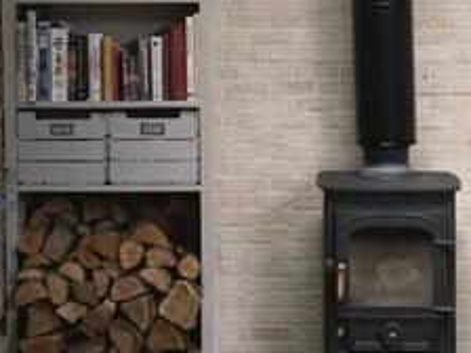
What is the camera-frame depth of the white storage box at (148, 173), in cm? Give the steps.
Opposite edges: (108, 174), (199, 174)
Actual span parallel to the image plane ~ 26.9 cm
Span in pixels = 199 - 108 = 91 px
Focal length ~ 1470 px
Depth = focal length * actual span / span in pixels = 1470 * 26.9 / 91 = 434.5 cm
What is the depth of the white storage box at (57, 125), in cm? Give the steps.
Opposite edges: (17, 126), (108, 126)
Actual span parallel to the image plane ~ 27.0 cm
Span in pixels = 108 - 17 = 91 px
Depth = focal length * actual span / span in pixels = 1470 * 27.0 / 91 = 436.2 cm
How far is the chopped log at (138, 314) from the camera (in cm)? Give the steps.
Opposite edges: (120, 304), (148, 329)
Actual span parallel to the image plane ~ 11.0 cm
Span in pixels = sqrt((148 - 120)**2 + (329 - 304)**2) = 38 px
Depth = focal length * actual span / span in pixels = 1470 * 11.0 / 38 = 425.5 cm
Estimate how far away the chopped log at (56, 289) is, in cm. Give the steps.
Opposite edges: (52, 271), (59, 306)
Actual span parallel to the image plane ~ 10.5 cm
Span in pixels = sqrt((59 - 52)**2 + (306 - 271)**2) = 36 px
Depth = focal length * actual span / span in pixels = 1470 * 10.5 / 36 = 428.8 cm
